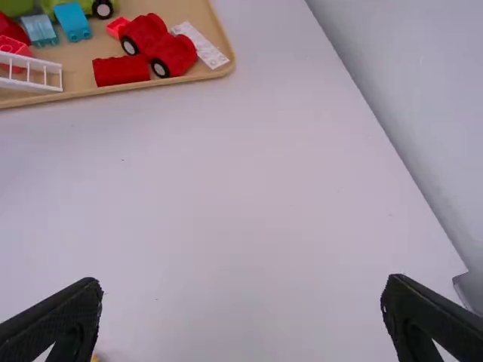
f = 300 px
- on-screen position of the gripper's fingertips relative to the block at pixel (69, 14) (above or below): below
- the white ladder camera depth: 12.9 inches
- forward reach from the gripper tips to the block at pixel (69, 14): 14.3 inches
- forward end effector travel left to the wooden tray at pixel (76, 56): 13.7 inches
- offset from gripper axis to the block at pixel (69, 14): left 8.9 inches, then up 4.1 inches
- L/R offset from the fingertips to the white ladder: left 10.2 inches
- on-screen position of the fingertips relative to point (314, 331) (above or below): above
